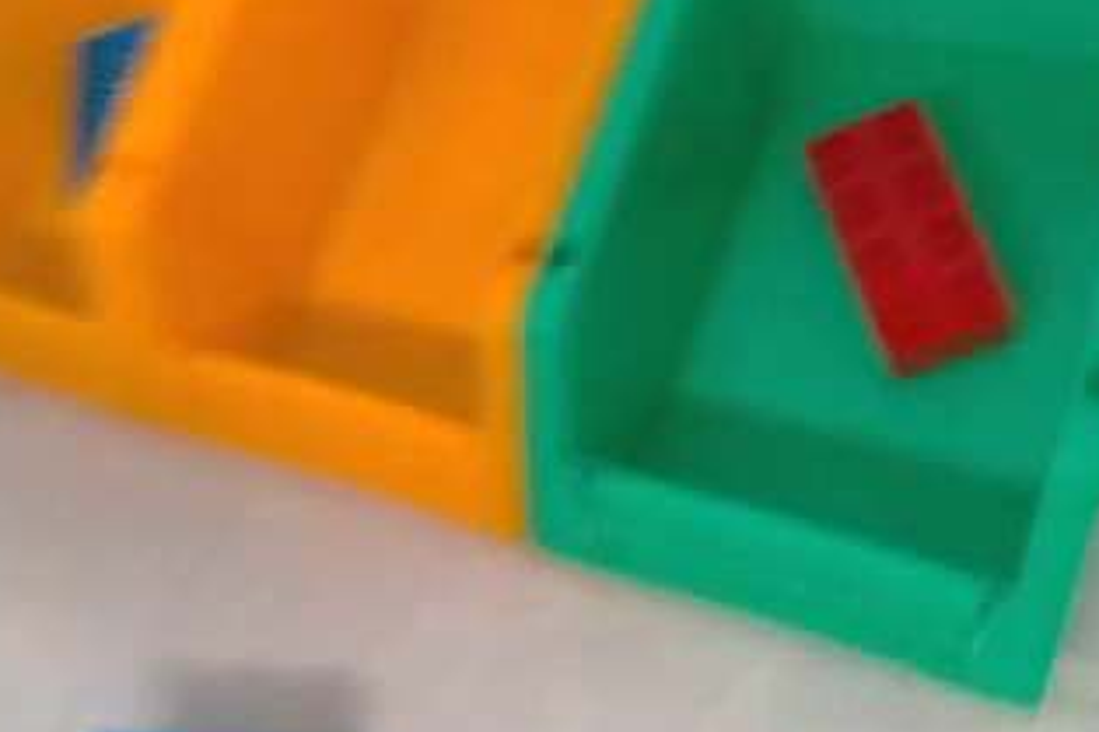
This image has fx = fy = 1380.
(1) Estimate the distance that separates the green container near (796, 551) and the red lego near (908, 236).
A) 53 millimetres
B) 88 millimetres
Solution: B
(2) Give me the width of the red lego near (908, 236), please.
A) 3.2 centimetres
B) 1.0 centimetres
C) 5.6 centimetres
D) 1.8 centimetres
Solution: A
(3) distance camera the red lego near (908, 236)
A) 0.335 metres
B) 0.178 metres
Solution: A
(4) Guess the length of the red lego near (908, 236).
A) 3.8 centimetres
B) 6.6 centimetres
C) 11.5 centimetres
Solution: B
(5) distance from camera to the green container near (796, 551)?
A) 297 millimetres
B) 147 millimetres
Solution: A
